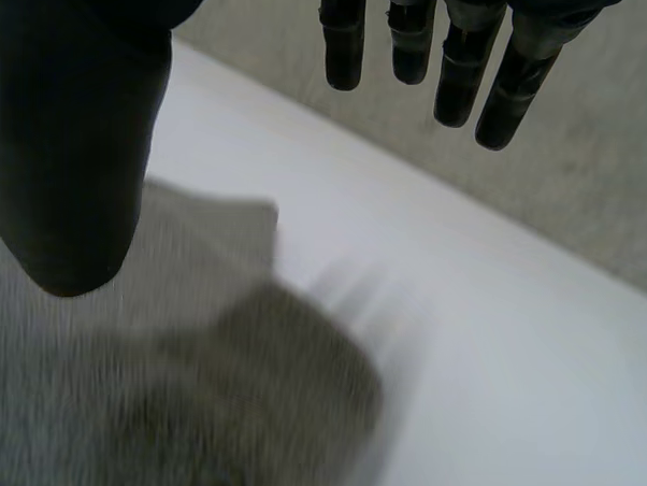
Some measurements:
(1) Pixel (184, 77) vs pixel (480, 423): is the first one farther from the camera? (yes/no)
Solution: yes
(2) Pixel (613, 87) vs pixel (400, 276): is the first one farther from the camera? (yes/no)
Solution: yes
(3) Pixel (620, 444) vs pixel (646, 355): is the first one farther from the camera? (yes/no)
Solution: no
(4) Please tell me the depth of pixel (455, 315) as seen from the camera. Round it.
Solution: 38 cm
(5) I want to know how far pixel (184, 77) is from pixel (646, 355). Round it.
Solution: 68 cm
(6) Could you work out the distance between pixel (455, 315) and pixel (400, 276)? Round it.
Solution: 6 cm
